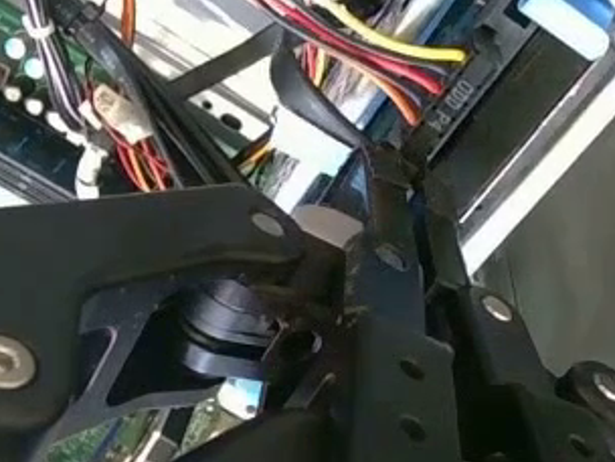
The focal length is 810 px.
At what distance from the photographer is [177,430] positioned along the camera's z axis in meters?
0.31

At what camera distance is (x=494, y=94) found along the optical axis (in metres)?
0.15

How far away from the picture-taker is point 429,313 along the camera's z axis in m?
0.13

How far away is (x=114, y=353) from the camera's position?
0.312 ft

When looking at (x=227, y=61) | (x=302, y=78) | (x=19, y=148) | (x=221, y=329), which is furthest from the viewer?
(x=19, y=148)

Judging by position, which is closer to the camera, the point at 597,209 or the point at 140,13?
the point at 597,209

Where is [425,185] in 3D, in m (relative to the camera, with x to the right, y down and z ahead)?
(0.023, -0.009, 0.153)

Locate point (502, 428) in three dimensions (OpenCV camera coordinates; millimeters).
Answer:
(24, 24, 97)

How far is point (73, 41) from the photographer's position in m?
0.26

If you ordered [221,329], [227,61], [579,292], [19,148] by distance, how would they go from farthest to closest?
[19,148]
[227,61]
[579,292]
[221,329]

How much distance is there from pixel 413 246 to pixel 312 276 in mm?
20

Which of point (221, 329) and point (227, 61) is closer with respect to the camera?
point (221, 329)

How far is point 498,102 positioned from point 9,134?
21.1 centimetres

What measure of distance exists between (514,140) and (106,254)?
0.10 metres

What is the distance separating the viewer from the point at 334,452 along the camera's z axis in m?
0.08

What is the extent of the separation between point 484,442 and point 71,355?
5.4cm

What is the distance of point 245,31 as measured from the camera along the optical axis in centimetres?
31.4

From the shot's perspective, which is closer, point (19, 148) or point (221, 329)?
point (221, 329)

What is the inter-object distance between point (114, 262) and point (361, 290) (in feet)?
0.11

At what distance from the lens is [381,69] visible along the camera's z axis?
0.15 meters

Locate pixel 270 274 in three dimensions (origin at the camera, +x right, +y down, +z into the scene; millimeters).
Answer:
(-5, 6, 107)

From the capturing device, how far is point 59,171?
30.5 centimetres
